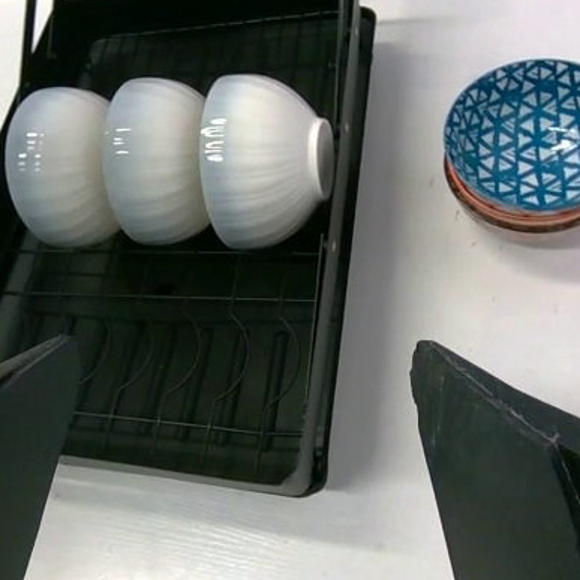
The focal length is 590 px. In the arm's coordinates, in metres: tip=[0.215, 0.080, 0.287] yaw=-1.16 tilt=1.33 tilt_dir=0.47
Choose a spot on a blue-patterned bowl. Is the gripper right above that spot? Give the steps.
Blue-patterned bowl: at (541, 135)
Spot straight below the gripper: (366, 482)
Offset right in the picture ≈ 0.149 m
Offset up in the picture ≈ 0.232 m
Picture right, in the arm's axes = (cos(yaw), sin(yaw)) = (cos(-1.16), sin(-1.16)) = (0.399, -0.917)
Picture up, in the arm's axes = (-sin(yaw), cos(yaw)) = (0.917, 0.399)
Move = offset right · picture right + offset up · picture up = 0.149 · (0.399, -0.917) + 0.232 · (0.917, 0.399) = (0.272, -0.044) m
Goal = tip + move = (0.215, 0.080) + (0.272, -0.044) = (0.487, 0.036) m
Length of the move = √(0.272² + (-0.044)²) = 0.276 m
Lined up (within 0.02 m)? 0.276 ≥ 0.02, so no
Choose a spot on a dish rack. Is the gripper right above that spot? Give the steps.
Dish rack: at (209, 340)
Spot straight below the gripper: (366, 482)
Offset right in the picture ≈ -0.107 m
Offset up in the picture ≈ 0.102 m
Picture right, in the arm's axes = (cos(yaw), sin(yaw)) = (cos(-1.16), sin(-1.16)) = (0.399, -0.917)
Picture up, in the arm's axes = (-sin(yaw), cos(yaw)) = (0.917, 0.399)
Move = offset right · picture right + offset up · picture up = -0.107 · (0.399, -0.917) + 0.102 · (0.917, 0.399) = (0.051, 0.139) m
Goal = tip + move = (0.215, 0.080) + (0.051, 0.139) = (0.266, 0.219) m
Length of the move = √(0.051² + 0.139²) = 0.148 m
Lined up (within 0.02 m)? 0.148 ≥ 0.02, so no
